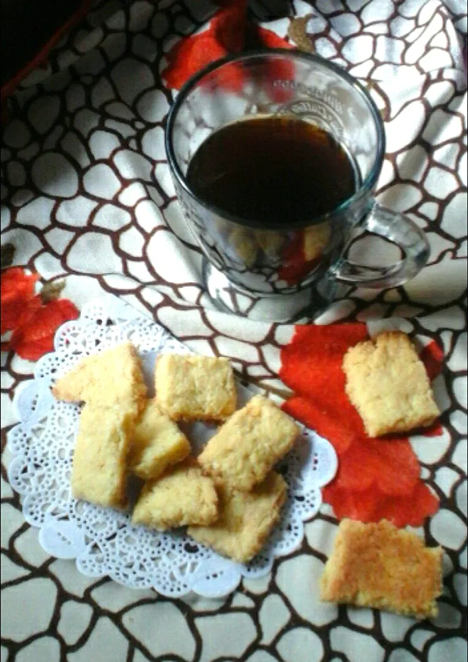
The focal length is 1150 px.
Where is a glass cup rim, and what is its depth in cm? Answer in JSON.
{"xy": [292, 54], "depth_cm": 47.3}
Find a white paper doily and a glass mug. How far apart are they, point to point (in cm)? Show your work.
White paper doily: at (114, 528), depth ≈ 45.2 cm
Glass mug: at (313, 241), depth ≈ 44.3 cm
Offset in the image plane ≈ 13.6 cm
Depth offset = 45.2 - 44.3 = 0.9 cm
Total distance = √(offset in the image plane² + depth offset²) = √(13.6² + 0.9²) = 13.6 cm
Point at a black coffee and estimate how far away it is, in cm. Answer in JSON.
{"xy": [272, 171], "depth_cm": 46.2}
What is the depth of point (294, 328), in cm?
49.1
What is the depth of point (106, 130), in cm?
53.4
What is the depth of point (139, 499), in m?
0.450
